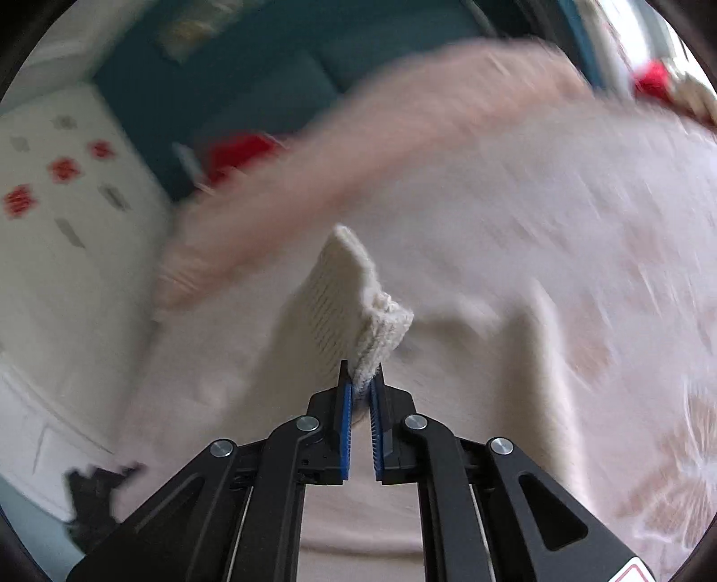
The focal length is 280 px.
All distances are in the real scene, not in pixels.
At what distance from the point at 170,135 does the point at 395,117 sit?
1.599 metres

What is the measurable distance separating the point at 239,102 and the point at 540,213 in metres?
1.574

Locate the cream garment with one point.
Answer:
(354, 305)

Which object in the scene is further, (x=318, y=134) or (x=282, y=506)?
(x=318, y=134)

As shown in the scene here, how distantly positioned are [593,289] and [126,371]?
159.6 centimetres

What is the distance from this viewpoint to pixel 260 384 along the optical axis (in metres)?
0.330

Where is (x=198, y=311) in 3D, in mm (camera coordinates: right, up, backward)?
(-440, -27, -672)

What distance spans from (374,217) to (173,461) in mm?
546

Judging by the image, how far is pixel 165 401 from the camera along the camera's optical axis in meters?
0.434

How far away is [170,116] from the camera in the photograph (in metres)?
1.170

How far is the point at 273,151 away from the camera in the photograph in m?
0.918

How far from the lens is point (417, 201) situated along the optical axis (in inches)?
18.44

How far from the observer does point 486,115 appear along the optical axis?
0.575 m

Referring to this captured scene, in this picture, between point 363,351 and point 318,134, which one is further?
point 318,134

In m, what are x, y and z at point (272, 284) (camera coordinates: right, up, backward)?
(-0.170, 0.033, -0.527)

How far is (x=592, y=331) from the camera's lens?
0.167 metres

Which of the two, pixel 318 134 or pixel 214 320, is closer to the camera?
pixel 214 320

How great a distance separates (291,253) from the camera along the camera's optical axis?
23.62 inches
